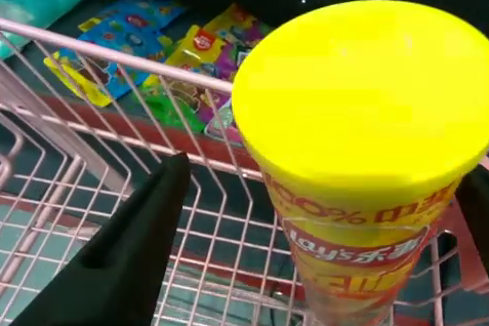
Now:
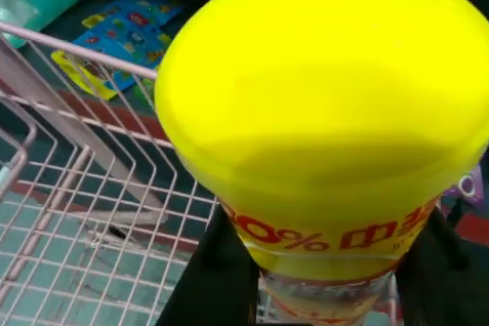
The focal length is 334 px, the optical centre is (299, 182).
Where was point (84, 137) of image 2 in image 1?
[74, 146]
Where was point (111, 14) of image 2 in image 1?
[108, 17]
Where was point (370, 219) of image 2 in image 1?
on the gripper
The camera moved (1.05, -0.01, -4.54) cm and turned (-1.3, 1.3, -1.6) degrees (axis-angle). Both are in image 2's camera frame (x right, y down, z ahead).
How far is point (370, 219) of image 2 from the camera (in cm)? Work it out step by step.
Same point in image 1: it moves with the camera, so can't triangulate
Depth by eye ~ 5.6 cm
